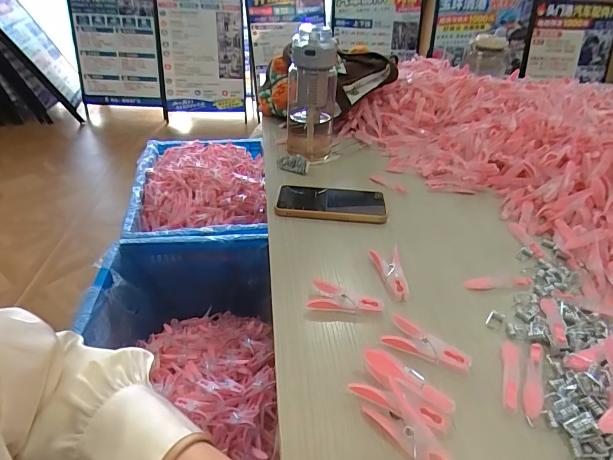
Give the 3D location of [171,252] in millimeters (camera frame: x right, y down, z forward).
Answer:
(-363, 61, 1035)

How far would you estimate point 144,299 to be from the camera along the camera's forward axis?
3.621ft

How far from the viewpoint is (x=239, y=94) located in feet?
8.867

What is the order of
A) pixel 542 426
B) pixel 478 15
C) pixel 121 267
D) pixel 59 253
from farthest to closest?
pixel 478 15, pixel 59 253, pixel 121 267, pixel 542 426

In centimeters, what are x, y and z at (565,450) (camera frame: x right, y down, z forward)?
(19.7, 16.7, 29.3)

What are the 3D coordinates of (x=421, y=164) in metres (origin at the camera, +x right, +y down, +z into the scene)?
(0.200, -0.114, 0.672)

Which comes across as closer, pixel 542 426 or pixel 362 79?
pixel 542 426

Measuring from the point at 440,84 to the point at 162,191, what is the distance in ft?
2.862

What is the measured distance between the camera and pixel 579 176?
56.8 centimetres

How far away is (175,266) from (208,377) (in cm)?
35.0

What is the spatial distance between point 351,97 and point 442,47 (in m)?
2.028

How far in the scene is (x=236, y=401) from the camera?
2.600 ft

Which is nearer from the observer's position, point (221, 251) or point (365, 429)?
point (365, 429)

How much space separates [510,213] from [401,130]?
0.301 metres

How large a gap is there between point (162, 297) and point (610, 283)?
102.5cm

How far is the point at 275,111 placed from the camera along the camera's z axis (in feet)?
2.703

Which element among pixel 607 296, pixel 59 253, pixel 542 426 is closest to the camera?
pixel 542 426

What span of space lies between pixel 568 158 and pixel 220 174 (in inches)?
37.78

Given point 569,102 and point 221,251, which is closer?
point 569,102

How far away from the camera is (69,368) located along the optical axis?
302 millimetres

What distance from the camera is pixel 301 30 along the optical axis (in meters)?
0.620

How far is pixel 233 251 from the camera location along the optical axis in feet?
3.437

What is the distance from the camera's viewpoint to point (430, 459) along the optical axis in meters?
0.273
